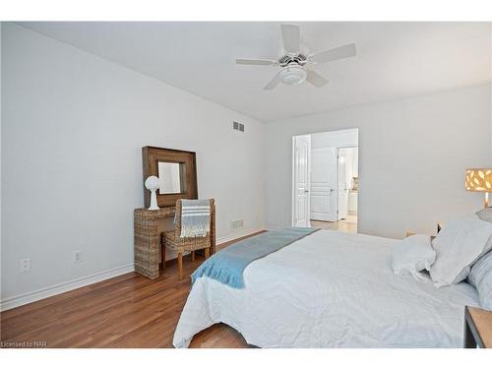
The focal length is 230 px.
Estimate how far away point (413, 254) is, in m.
1.404
